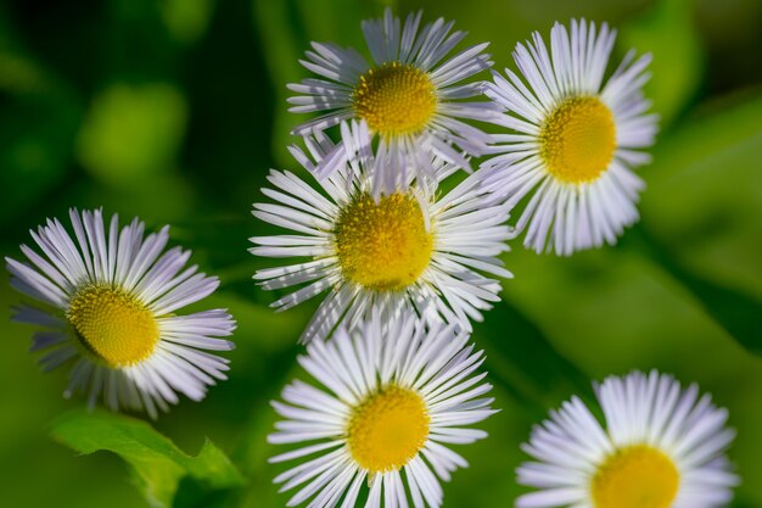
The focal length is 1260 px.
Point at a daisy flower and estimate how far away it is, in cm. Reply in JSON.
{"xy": [380, 244], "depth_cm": 8.8}
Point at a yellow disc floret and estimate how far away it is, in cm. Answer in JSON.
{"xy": [382, 241], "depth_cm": 8.8}
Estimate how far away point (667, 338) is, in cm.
11.3
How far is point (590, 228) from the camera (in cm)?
9.5
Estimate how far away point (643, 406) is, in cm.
9.1
